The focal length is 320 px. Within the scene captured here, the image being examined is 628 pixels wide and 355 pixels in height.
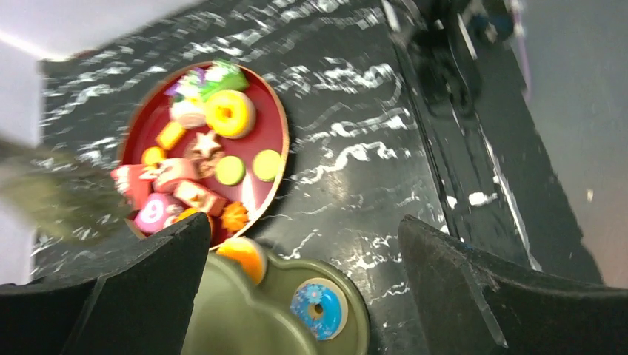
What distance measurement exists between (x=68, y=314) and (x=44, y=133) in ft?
2.541

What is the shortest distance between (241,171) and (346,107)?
0.177 meters

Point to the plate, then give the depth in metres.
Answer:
[274, 126], 0.476 metres

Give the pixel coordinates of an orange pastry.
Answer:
[243,255]

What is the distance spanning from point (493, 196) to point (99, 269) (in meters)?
0.392

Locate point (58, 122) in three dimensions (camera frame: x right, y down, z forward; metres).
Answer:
(-0.508, -0.118, 0.642)

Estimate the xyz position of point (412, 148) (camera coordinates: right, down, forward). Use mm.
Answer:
(134, -41, 409)

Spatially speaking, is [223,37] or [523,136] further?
[223,37]

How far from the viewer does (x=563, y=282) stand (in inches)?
2.86

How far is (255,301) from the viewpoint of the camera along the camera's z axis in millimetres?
276

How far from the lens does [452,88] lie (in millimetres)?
408

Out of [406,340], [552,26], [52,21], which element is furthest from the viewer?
[52,21]

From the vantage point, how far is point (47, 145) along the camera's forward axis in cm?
63.5

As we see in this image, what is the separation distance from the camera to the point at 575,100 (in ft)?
1.186

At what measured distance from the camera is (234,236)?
42.8cm

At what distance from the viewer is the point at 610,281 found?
317 millimetres

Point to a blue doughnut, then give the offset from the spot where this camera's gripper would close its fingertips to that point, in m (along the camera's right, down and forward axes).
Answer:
(318, 309), offset (0.015, 0.135, 0.228)

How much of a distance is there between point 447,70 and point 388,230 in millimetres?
221

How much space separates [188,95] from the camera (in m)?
0.479

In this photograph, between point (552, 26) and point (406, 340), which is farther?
point (552, 26)
